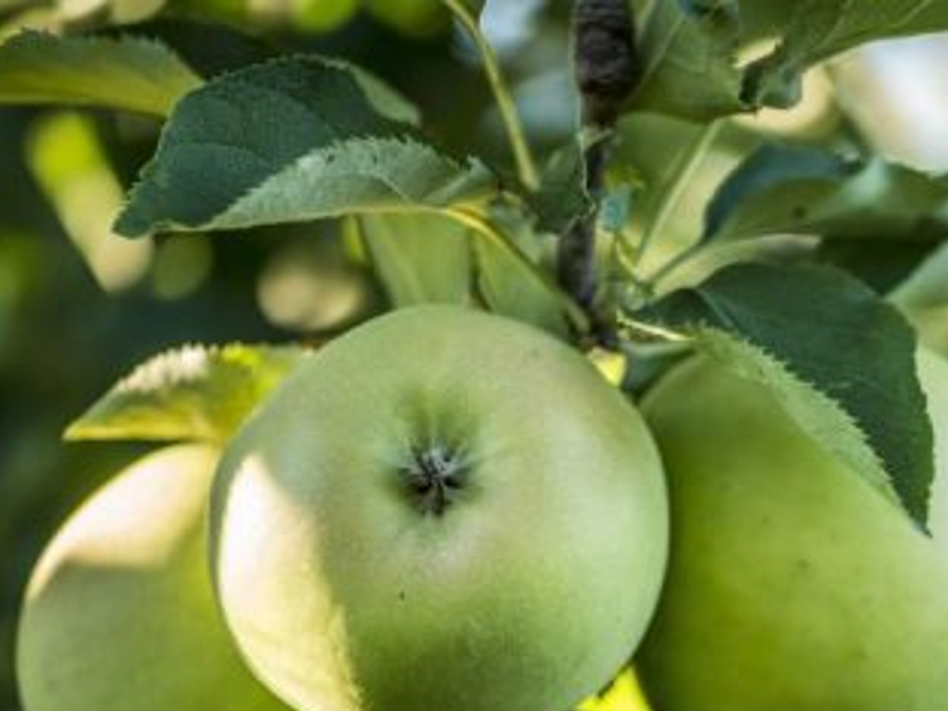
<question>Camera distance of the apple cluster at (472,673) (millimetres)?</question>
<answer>Around 586mm.</answer>
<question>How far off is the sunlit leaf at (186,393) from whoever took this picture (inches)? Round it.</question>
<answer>Close to 26in.</answer>
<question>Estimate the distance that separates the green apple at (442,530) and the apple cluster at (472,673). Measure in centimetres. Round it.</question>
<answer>They're about 2cm apart.</answer>
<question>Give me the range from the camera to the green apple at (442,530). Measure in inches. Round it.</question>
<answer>The depth is 23in.</answer>
